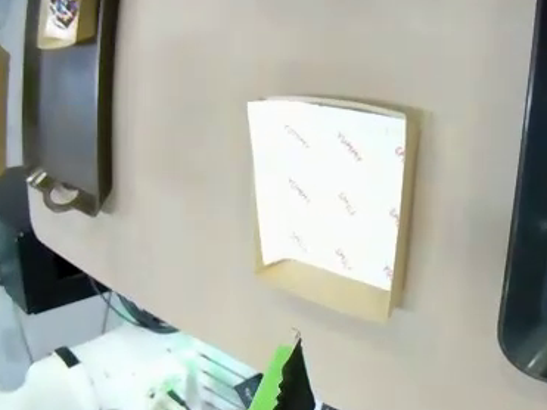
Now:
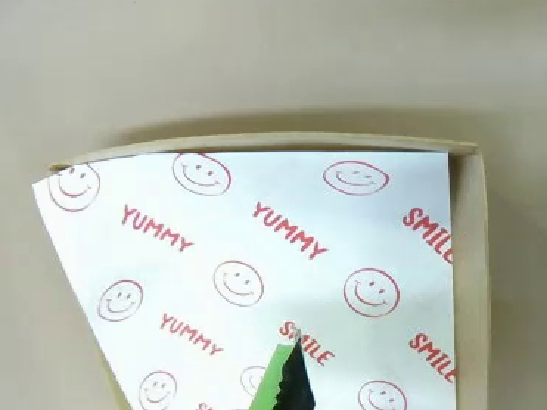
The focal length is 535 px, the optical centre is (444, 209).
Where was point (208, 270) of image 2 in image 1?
[313, 160]
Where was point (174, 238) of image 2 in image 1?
[303, 142]
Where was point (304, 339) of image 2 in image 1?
[346, 203]
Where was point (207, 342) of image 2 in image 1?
[305, 197]
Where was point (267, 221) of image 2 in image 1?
[342, 141]
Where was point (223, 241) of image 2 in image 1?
[322, 148]
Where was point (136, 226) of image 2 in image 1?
[288, 132]
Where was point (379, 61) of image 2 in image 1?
[395, 83]
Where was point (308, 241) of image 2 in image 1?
[356, 154]
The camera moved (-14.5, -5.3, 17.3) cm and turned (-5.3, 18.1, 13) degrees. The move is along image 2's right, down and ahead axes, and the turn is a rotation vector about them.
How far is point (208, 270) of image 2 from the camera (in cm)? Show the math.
Same point in image 1: (313, 160)
Lens distortion: too large to triangulate
Depth ≈ 16.2 cm
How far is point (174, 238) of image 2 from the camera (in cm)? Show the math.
Same point in image 1: (303, 142)
Lens distortion: too large to triangulate
Depth ≈ 15.0 cm
